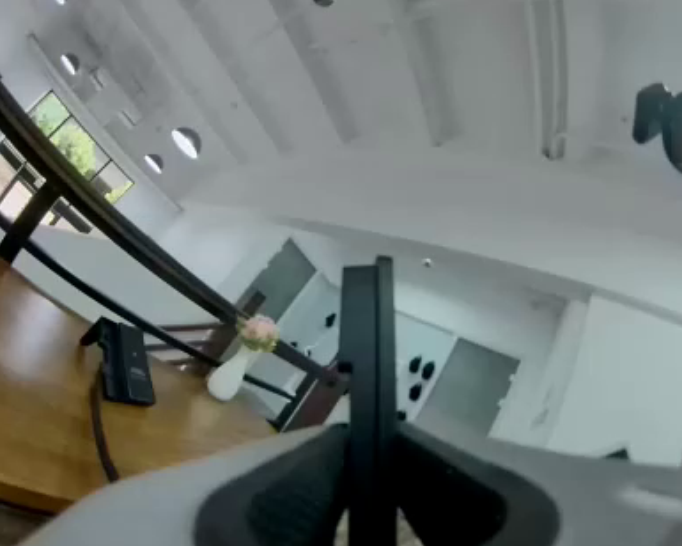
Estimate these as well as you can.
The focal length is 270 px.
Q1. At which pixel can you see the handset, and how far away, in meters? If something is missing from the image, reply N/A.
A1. (x=128, y=373), 0.60 metres

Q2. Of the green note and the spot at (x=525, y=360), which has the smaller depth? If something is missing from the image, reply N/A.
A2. N/A

